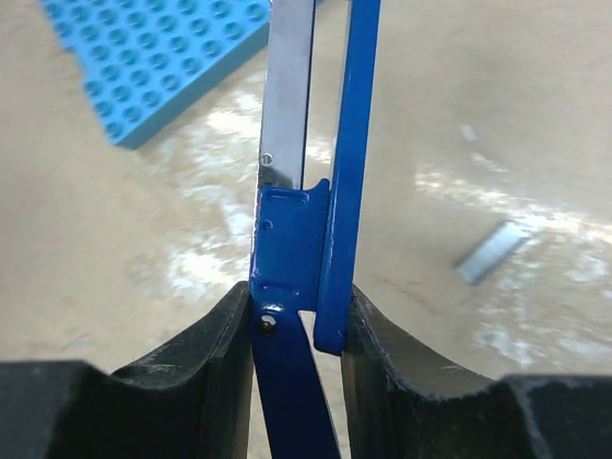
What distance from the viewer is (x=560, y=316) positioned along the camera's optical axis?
209 millimetres

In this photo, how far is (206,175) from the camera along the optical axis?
269mm

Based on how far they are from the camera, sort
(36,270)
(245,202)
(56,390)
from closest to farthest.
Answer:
(56,390), (245,202), (36,270)

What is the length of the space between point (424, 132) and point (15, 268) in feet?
0.993

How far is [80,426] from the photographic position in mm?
39

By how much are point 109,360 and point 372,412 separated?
0.833 feet

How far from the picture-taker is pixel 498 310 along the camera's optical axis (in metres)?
0.217

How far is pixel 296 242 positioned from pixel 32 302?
0.276 metres

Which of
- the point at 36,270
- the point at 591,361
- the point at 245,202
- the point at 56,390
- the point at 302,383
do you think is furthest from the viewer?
the point at 36,270

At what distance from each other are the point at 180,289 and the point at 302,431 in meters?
0.168

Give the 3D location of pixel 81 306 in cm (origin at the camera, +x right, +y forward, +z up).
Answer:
(-15.7, 29.6, -5.4)

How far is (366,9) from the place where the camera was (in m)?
0.126

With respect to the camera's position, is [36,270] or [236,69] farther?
[36,270]

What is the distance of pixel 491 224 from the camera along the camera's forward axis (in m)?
0.219

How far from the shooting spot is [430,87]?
0.230 m

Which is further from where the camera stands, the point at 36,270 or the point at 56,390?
the point at 36,270

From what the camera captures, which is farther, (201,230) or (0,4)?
(0,4)

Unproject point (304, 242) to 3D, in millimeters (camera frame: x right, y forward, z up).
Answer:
(0, 124, -4)

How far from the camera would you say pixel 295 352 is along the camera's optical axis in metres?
0.124

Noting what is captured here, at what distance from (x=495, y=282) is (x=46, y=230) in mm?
299

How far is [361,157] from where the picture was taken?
0.123 meters

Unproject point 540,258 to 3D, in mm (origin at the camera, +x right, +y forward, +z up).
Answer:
(116, 212, -14)

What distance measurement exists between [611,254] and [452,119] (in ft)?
0.328
